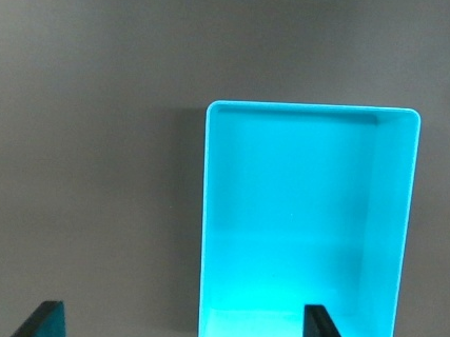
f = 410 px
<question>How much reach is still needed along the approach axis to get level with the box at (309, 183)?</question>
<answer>Around 40.6 centimeters.</answer>
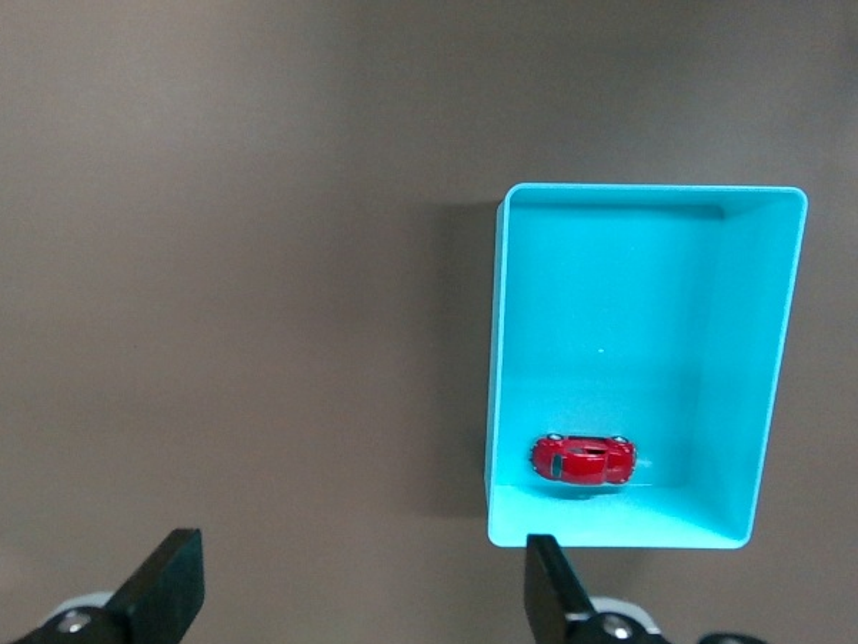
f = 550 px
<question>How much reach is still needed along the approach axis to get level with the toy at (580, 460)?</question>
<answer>Around 36.3 centimeters.</answer>
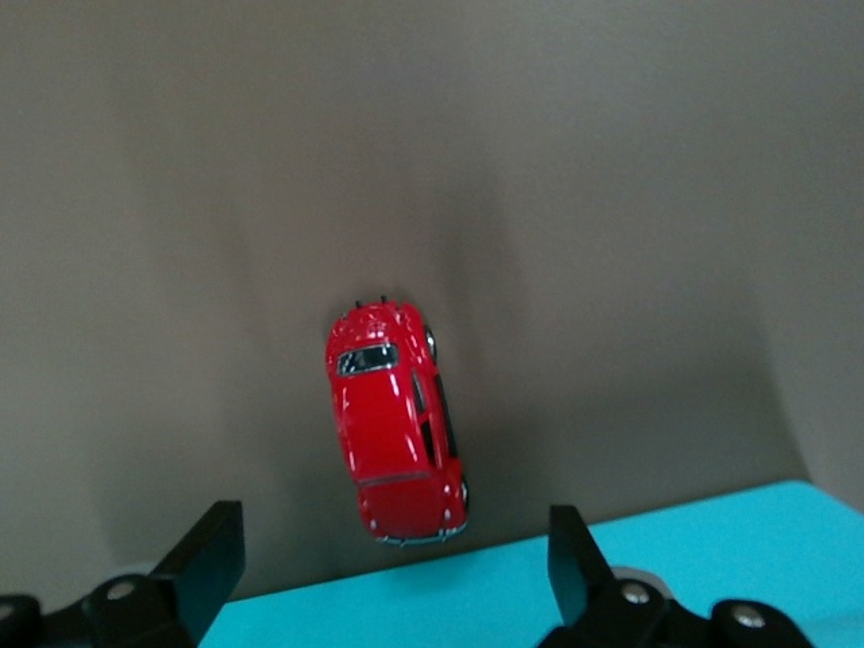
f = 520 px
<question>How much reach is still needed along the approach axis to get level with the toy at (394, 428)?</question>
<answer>Around 3.4 centimeters.</answer>
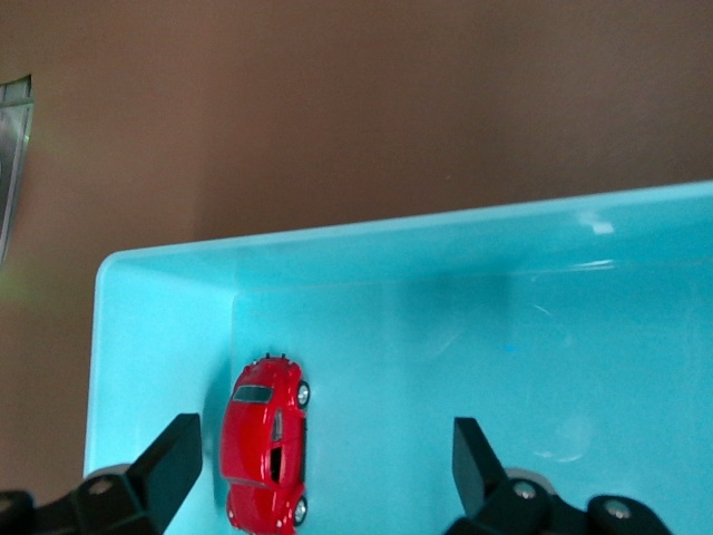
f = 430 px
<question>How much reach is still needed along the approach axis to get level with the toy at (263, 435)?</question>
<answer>Around 8.8 centimeters.</answer>
